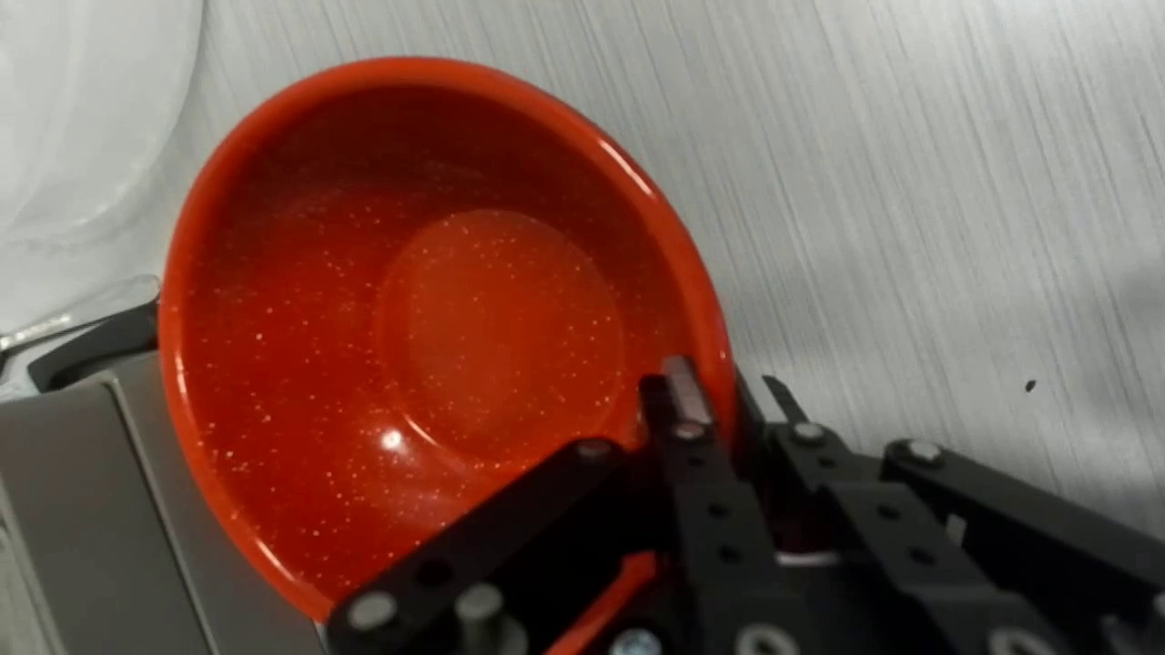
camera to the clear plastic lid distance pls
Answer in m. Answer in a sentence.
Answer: I'd estimate 0.297 m.
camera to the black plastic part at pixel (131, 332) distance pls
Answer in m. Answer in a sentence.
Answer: I'd estimate 0.287 m.
